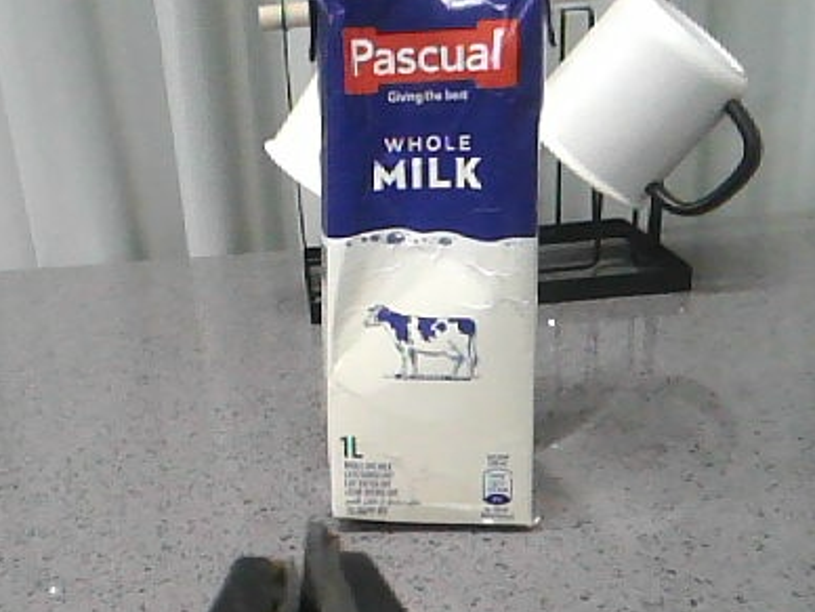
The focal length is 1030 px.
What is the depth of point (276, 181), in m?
0.781
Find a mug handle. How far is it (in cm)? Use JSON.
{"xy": [736, 110], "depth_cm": 54.0}
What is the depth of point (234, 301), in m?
0.671
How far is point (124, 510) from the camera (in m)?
0.424
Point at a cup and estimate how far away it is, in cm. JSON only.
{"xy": [645, 83], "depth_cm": 53.2}
